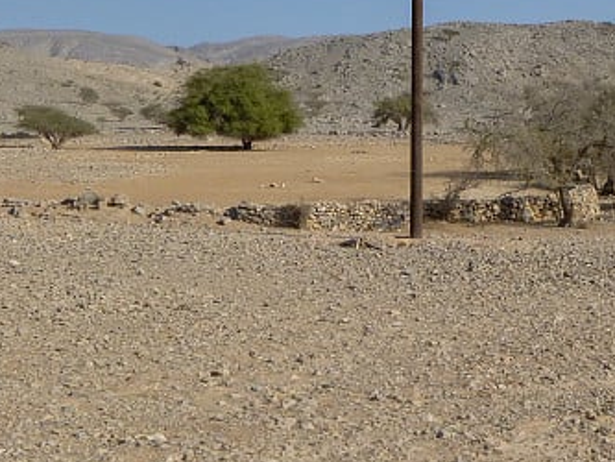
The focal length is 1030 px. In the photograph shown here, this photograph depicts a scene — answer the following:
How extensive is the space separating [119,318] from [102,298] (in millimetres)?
930

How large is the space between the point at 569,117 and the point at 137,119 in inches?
2395

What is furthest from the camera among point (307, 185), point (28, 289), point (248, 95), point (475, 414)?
point (248, 95)

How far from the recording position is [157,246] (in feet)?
51.5

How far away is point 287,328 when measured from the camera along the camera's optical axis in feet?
35.4

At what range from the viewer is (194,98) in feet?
179

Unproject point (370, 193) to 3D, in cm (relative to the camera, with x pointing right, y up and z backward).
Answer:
(185, 111, -3017)

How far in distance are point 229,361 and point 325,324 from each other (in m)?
1.69

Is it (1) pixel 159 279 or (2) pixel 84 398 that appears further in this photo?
(1) pixel 159 279

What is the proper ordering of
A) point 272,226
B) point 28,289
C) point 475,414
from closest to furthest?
point 475,414, point 28,289, point 272,226

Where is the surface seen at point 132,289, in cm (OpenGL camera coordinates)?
(-201, -66, -1244)

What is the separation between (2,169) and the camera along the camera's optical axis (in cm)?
3805

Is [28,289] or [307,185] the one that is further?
[307,185]

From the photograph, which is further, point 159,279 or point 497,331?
point 159,279

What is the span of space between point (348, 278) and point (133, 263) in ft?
9.38

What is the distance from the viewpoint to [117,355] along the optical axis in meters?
9.65

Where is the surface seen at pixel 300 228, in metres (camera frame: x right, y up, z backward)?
(-0.13, 0.07, -21.35)

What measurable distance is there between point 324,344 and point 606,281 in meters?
4.79

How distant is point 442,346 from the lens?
997 cm

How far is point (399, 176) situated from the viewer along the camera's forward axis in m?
36.5

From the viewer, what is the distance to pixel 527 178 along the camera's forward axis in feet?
80.5

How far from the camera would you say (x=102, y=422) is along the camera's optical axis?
7859mm

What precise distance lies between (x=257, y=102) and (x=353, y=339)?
4464 cm
